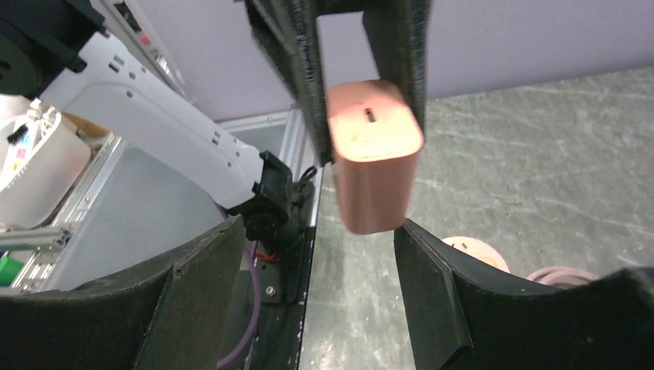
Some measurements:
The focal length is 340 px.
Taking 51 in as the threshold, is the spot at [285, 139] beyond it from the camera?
No

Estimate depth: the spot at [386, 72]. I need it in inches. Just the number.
5.1

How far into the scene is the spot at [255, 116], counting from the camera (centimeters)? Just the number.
71.5

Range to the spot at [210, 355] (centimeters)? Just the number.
11.0

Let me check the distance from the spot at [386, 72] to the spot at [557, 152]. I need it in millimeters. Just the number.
455

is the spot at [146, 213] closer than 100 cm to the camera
Yes

